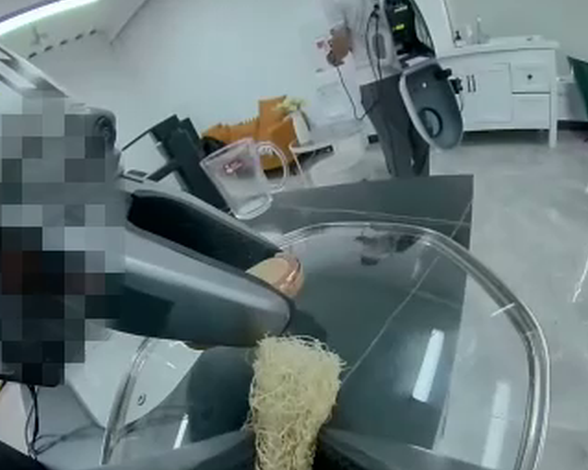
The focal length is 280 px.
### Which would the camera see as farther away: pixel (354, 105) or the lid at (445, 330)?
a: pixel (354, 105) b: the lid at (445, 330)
a

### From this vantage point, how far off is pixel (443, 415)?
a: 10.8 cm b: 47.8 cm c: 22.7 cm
a

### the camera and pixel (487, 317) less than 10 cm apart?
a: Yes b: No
b

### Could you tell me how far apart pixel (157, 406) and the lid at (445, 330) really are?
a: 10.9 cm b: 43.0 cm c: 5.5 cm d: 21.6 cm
d

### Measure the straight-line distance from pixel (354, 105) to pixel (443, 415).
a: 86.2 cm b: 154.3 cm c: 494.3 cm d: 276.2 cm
d

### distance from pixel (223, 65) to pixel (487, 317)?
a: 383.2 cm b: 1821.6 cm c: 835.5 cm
a

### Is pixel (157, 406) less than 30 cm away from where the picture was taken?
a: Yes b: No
a

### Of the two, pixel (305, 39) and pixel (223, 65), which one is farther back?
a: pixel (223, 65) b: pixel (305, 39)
a

